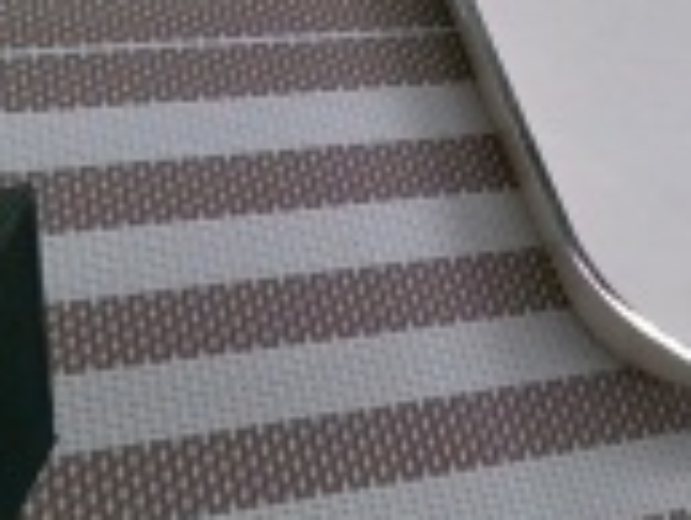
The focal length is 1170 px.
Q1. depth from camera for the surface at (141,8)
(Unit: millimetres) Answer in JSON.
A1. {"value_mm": 197}

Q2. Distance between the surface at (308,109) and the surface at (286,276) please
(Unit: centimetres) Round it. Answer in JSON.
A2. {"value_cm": 3}

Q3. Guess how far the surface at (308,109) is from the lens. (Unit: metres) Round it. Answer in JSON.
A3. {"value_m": 0.19}

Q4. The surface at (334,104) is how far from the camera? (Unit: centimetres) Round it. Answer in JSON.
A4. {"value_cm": 19}

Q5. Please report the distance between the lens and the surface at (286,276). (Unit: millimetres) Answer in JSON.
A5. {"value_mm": 176}

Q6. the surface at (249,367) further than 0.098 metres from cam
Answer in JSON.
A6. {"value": true}

